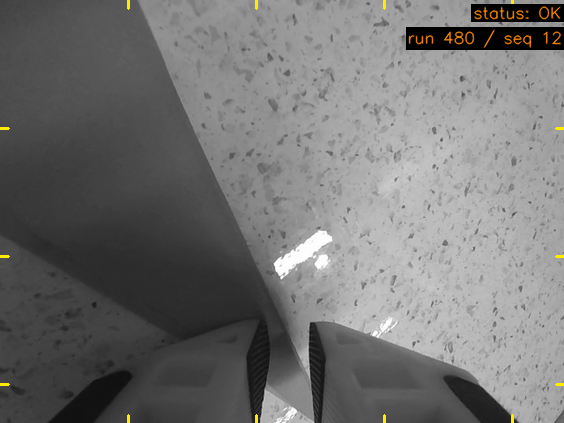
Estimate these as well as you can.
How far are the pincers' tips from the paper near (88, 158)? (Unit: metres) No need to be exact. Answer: 0.06 m
